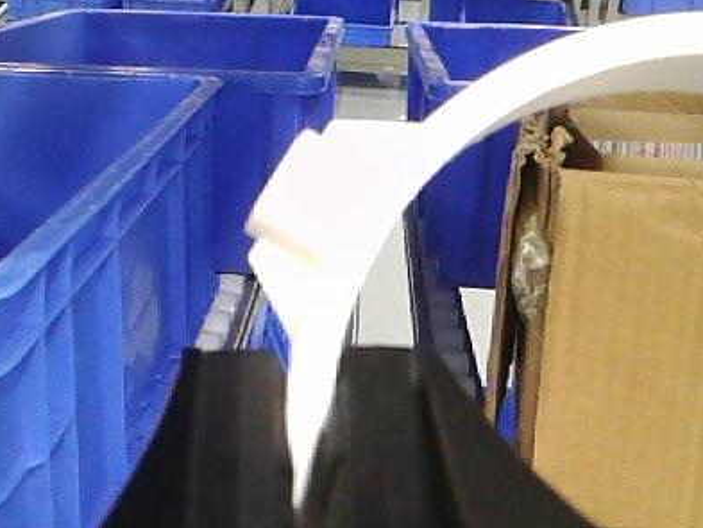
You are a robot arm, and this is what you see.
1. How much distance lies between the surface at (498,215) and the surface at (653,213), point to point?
0.320 metres
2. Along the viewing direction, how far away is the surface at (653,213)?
0.341 metres
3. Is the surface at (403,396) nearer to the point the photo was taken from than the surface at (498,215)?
yes
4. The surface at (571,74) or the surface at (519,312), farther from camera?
the surface at (519,312)
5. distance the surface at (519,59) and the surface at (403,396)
0.043 metres
